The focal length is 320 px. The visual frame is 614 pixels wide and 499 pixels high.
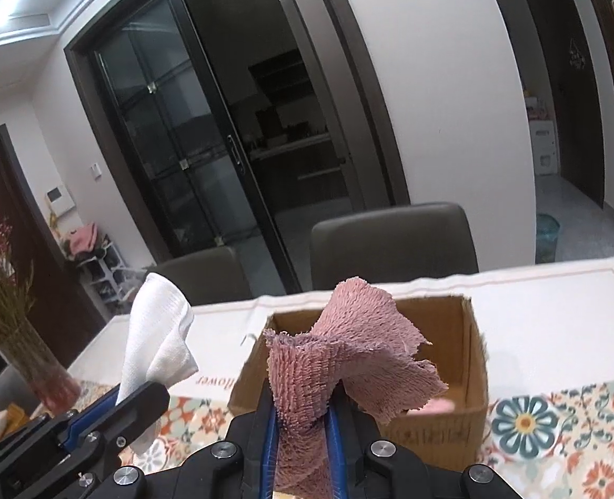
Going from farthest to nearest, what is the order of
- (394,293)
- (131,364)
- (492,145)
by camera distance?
1. (492,145)
2. (394,293)
3. (131,364)

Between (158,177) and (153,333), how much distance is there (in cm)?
188.4

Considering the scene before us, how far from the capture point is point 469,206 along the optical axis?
1295 mm

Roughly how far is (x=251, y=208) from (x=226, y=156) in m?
0.311

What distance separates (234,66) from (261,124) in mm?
817

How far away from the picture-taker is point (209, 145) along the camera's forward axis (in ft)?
5.269

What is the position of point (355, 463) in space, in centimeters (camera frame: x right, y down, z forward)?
(1.2, 5.1, 6.6)

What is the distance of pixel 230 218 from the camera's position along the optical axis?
5.931 feet

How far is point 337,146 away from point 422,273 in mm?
1101

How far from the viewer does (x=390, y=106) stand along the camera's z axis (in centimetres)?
120.2

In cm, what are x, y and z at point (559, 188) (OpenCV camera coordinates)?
(239.6, -69.9, 238.5)

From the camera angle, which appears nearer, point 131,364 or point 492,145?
point 131,364

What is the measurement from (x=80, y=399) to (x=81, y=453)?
751 mm

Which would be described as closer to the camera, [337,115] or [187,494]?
[187,494]

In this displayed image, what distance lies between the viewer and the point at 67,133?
5.306 feet

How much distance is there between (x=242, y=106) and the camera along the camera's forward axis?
357.8cm

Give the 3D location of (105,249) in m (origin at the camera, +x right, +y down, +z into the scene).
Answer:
(-1.321, -0.049, 1.848)

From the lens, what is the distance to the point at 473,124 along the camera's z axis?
44.39 inches

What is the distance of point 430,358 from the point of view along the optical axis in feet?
1.167

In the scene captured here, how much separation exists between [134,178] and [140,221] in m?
0.282

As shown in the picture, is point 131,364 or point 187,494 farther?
point 131,364

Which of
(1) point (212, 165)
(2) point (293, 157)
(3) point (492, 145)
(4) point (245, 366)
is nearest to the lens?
(4) point (245, 366)

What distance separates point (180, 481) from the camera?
0.056m
